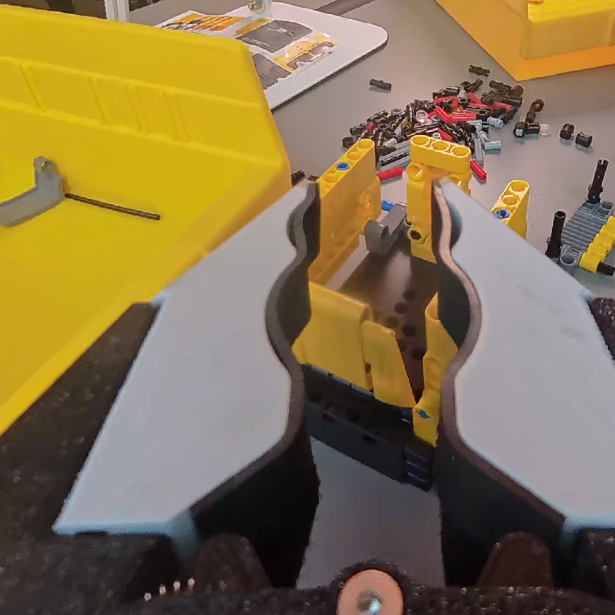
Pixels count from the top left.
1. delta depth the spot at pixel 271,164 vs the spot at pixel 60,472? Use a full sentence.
Relative to the spot at pixel 60,472, the spot at pixel 271,164 is further back by 7.1 inches.
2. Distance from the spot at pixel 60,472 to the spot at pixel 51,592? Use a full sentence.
The spot at pixel 51,592 and the spot at pixel 60,472 sit about 0.6 inches from each other.
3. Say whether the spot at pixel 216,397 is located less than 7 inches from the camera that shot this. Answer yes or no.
yes
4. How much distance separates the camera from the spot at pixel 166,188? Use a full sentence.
In this image, the depth of the spot at pixel 166,188 is roughly 12.0 inches.
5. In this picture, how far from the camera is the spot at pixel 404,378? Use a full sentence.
Relative to the camera, the spot at pixel 404,378 sits at a depth of 6.8 inches.
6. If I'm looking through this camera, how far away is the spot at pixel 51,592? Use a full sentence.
The depth of the spot at pixel 51,592 is 2.5 inches.
